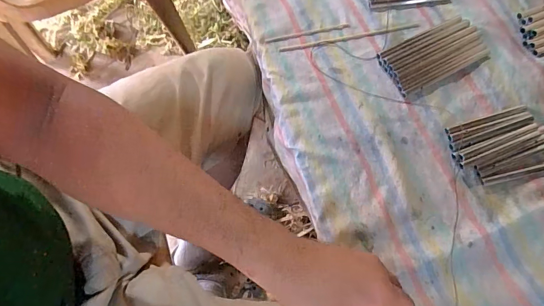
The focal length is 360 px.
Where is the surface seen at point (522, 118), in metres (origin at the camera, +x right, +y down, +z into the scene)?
(0.289, -0.040, 0.391)

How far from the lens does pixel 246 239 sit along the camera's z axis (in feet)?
0.90

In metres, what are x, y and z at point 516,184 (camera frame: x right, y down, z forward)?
(0.266, 0.034, 0.367)

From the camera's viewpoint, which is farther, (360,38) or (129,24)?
(129,24)

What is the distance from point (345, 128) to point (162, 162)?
21.5 cm

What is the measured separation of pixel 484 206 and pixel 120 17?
1.21 metres

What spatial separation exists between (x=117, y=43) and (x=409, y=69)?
0.99m

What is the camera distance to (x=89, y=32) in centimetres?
114.7

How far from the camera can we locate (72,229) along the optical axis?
0.42m

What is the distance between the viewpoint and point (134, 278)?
449mm

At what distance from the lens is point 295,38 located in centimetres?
48.0

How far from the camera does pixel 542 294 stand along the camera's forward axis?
32.3cm

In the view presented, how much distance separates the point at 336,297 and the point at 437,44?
1.127 feet

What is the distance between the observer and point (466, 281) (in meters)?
0.33

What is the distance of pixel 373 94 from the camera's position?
0.43 m

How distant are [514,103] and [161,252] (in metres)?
0.51

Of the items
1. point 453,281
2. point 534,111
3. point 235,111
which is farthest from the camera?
point 235,111

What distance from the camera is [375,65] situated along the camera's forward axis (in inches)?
17.62

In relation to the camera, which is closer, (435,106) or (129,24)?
(435,106)

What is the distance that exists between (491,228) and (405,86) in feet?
0.62

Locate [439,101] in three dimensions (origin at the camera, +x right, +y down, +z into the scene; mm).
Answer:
(203, -62, 419)

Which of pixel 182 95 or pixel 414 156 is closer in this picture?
pixel 414 156

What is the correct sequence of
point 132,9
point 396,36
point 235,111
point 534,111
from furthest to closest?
point 132,9
point 235,111
point 396,36
point 534,111
